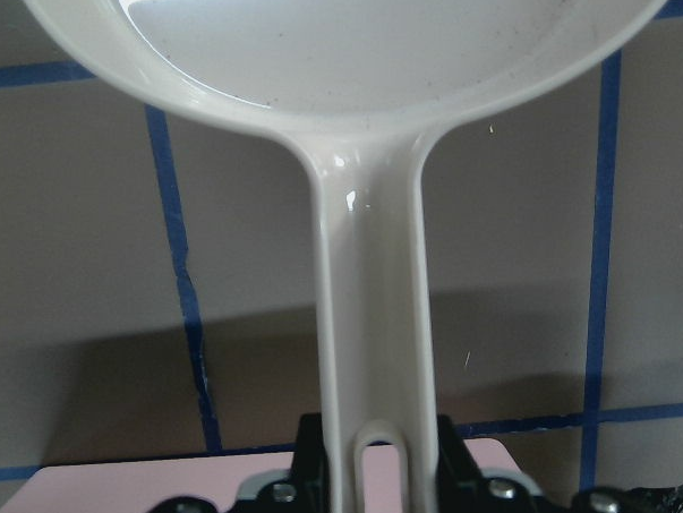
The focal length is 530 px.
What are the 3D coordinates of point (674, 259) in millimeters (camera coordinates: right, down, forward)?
(189, 2, 300)

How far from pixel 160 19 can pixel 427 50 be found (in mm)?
103

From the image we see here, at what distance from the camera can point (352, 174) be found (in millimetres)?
153

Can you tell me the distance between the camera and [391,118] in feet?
0.582

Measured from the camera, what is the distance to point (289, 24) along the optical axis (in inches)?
8.01

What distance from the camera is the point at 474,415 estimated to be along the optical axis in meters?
0.325

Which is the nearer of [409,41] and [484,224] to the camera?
[409,41]

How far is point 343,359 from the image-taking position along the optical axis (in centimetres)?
14.8

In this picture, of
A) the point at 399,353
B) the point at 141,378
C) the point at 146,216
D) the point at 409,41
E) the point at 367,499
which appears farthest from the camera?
the point at 141,378

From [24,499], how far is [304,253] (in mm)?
217

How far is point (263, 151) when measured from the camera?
0.911 feet

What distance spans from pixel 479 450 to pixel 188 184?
227mm

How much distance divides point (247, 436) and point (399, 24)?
25.0 cm

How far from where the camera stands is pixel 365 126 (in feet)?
0.556

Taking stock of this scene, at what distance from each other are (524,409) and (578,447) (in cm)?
4.7

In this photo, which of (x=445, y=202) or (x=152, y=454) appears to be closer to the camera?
(x=445, y=202)

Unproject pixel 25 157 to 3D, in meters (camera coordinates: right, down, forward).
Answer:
(-0.167, -0.052, 0.276)

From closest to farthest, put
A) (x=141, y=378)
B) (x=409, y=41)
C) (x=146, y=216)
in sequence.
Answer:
(x=409, y=41) → (x=146, y=216) → (x=141, y=378)

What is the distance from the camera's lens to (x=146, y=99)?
16.5 cm

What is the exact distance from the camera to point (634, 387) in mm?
322

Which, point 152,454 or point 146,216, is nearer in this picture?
point 146,216

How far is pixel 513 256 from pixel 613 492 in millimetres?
201

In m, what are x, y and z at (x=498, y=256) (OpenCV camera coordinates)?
(0.088, 0.000, 0.297)
